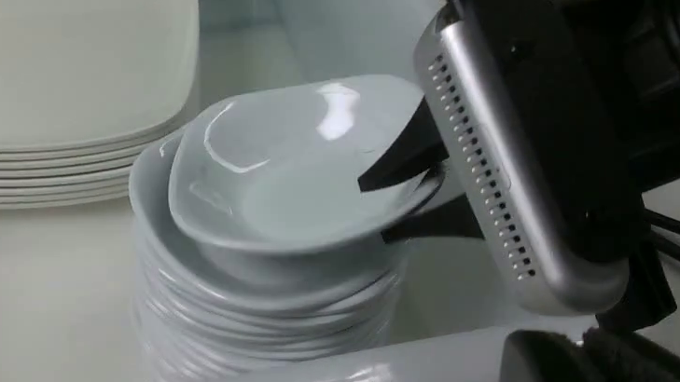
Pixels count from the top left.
Check whether point (x=673, y=229) lies at a greater depth than point (x=330, y=283). Reply YES or NO. YES.
What distance is there between point (x=546, y=306) and the dish @ (x=286, y=178) in cm? Reply in plain English. A straight line from point (x=546, y=306) to the dish @ (x=286, y=178) would be 18.8 cm long.
quick q: the dish @ (x=286, y=178) under 30 cm from the cam? Reply YES or NO. NO.
Given point (x=391, y=154) and point (x=60, y=198), return the one closer to the camera. Reply in plain English. Between point (x=391, y=154) and point (x=60, y=198), the one closer to the camera is point (x=391, y=154).
